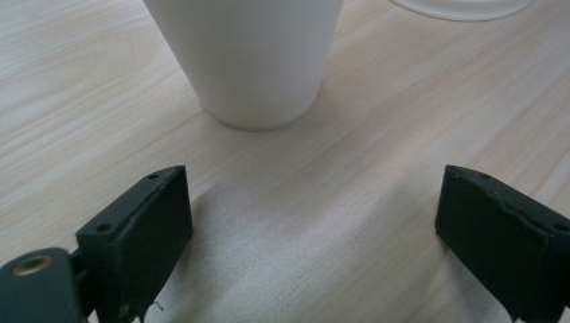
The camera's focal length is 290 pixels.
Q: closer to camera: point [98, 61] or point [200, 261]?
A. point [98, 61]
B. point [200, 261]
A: B
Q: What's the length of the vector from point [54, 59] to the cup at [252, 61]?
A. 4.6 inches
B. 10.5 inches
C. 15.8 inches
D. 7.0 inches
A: A
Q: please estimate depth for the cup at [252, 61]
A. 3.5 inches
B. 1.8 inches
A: A
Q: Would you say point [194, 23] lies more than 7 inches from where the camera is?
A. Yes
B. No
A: B
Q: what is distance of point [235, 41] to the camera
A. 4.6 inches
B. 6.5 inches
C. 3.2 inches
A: C
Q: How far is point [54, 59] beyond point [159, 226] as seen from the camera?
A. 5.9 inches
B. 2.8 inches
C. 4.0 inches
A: B
